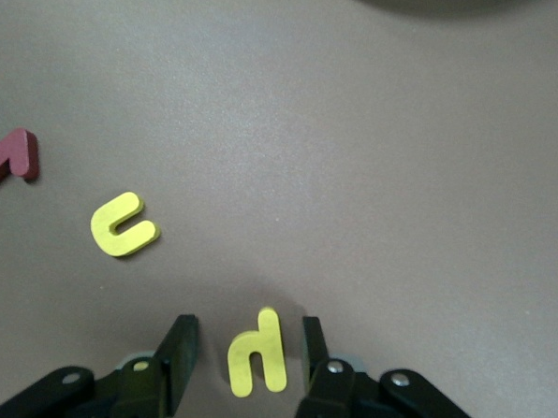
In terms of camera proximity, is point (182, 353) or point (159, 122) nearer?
point (182, 353)

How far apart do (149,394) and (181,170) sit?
94mm

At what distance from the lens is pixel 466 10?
18.2cm

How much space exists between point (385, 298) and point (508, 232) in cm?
6.8

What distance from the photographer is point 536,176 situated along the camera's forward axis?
0.573 feet

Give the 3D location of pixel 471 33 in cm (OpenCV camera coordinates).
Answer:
(9.7, -8.9, 18.1)

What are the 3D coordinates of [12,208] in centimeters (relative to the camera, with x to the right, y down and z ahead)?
(-11.8, 0.0, 15.8)

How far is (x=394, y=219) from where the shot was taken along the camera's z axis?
0.552ft

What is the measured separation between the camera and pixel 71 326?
6.09 inches

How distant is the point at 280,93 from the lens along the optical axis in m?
0.171

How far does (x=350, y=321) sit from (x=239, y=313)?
50mm

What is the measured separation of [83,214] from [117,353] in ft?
0.206

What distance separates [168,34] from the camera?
0.171 metres

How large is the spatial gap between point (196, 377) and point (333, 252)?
0.081 meters

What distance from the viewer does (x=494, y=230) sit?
0.560 feet

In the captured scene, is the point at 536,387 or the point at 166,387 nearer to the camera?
the point at 166,387

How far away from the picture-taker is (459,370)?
6.41 inches

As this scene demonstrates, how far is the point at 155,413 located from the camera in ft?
0.292

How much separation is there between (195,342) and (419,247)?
0.109 m

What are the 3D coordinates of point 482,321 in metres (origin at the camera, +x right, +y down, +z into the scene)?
(0.093, 0.051, 0.166)

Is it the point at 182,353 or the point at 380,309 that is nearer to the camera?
the point at 182,353
